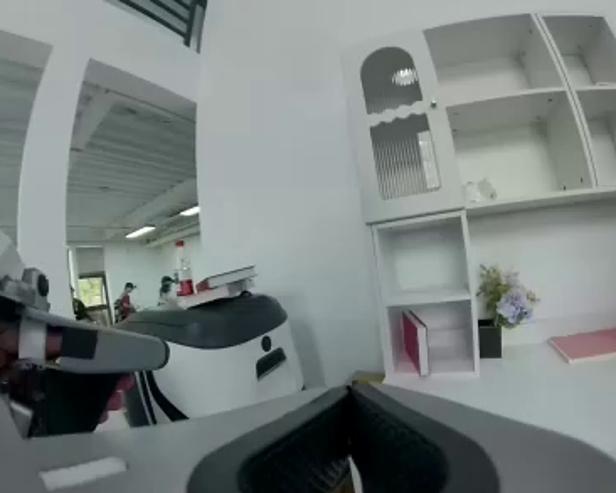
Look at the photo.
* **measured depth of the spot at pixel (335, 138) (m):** 1.119
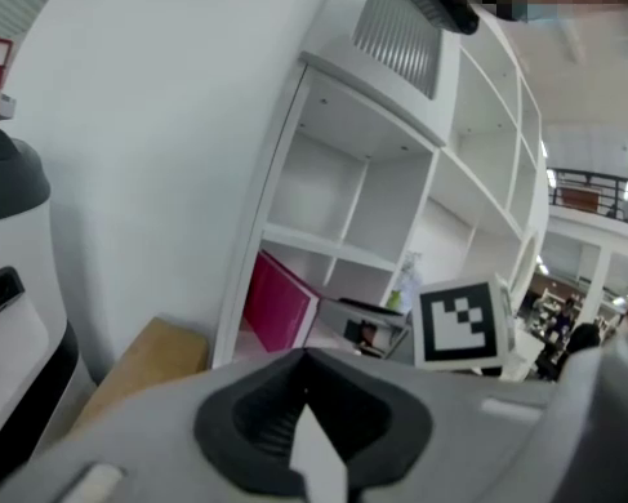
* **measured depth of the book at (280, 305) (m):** 0.339
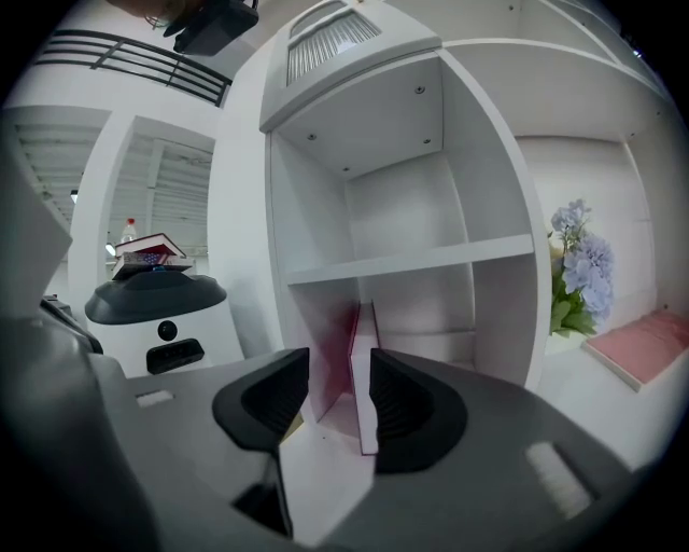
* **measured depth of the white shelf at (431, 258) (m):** 0.132
